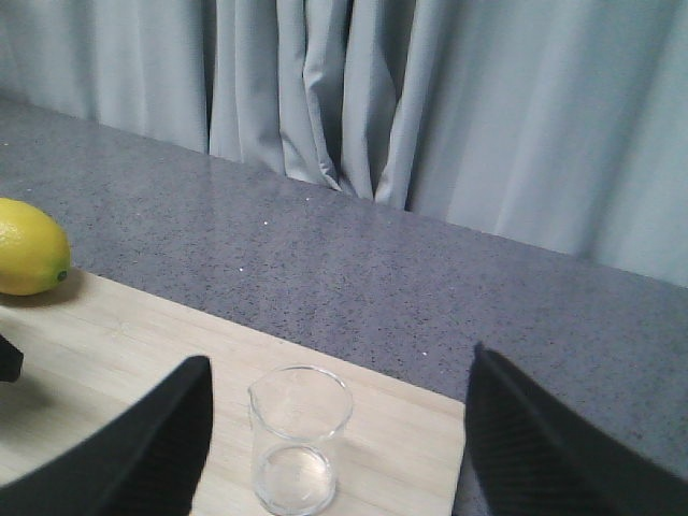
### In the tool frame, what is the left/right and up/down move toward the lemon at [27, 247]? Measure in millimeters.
left 213 millimeters / down 55 millimeters

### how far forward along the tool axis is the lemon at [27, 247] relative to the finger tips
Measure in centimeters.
24.0 centimeters

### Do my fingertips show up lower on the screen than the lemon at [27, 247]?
yes

